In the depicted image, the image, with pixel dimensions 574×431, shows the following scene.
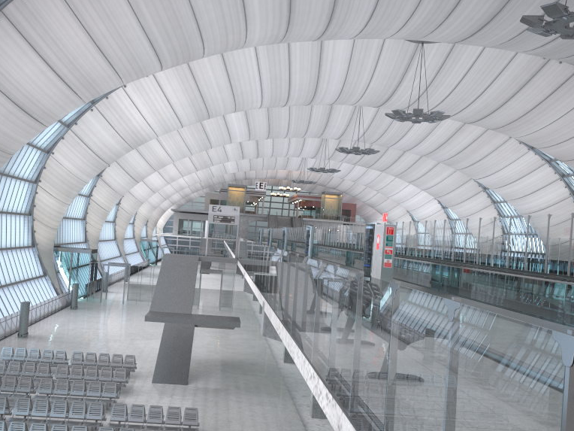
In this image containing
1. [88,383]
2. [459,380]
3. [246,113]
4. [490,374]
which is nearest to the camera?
[490,374]

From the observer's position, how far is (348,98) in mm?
50101

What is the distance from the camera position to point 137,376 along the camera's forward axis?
89.9 feet

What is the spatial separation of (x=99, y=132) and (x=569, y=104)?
3234 cm

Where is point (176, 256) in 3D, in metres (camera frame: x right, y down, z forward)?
(-5.29, 1.97, 31.53)

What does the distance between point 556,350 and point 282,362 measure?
32.5 metres

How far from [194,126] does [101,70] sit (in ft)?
110

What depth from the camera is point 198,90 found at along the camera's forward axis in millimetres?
45163

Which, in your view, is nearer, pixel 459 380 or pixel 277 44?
pixel 459 380

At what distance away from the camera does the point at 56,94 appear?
2896cm

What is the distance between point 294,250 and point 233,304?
11536mm

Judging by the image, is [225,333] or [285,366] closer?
[285,366]

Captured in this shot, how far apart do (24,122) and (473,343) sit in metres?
29.6

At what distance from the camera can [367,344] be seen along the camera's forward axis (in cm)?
445

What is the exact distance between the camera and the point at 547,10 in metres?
22.4

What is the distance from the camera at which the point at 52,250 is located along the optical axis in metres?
48.6

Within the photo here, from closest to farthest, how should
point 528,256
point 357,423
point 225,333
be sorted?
point 357,423, point 528,256, point 225,333

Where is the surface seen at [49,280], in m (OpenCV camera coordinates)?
(-17.19, 4.69, 47.52)

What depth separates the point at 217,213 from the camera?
109 ft

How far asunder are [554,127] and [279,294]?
4431 centimetres

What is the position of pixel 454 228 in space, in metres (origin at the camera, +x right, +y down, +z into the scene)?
(5.16, 0.40, 20.79)

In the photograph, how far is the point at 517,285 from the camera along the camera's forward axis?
1291 centimetres

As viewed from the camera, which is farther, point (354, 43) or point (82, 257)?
point (82, 257)
